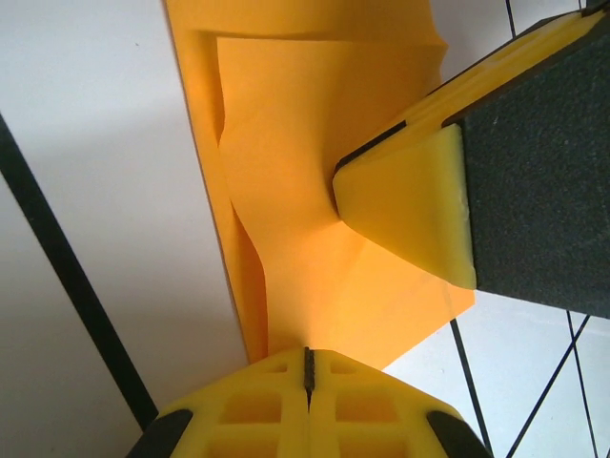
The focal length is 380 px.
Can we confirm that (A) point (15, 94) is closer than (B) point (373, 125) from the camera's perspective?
Yes

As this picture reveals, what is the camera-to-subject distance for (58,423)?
0.215 ft

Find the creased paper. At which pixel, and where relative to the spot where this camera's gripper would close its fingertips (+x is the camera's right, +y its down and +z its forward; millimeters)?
[305,172], offset (-1, -49, 4)

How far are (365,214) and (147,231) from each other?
0.164 ft

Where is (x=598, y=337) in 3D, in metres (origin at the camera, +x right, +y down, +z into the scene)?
(0.188, 0.068, 0.238)

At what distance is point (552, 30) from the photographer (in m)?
0.081

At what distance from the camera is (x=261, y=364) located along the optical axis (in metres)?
0.081

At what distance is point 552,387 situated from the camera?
0.635 ft

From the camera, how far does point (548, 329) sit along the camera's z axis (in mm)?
192

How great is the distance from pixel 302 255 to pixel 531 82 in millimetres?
61

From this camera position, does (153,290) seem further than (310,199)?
No

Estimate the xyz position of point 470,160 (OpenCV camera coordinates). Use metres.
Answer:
(0.031, -0.013, 0.069)

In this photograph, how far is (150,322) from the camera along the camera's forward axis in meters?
0.075

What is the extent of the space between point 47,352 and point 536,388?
8.04 inches

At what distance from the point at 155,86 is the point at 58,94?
0.018 meters

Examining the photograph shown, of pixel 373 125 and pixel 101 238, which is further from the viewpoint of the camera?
pixel 373 125

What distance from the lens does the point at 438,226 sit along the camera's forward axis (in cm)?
7.6

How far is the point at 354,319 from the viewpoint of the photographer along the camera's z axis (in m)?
0.109
